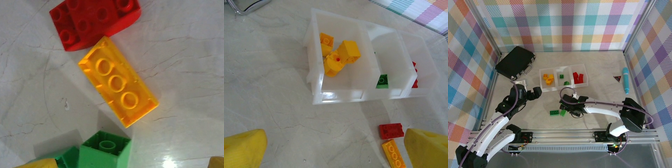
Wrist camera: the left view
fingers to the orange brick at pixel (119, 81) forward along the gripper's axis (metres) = 0.055
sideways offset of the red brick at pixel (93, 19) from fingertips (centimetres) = 2.6 left
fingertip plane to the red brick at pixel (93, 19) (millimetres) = 59
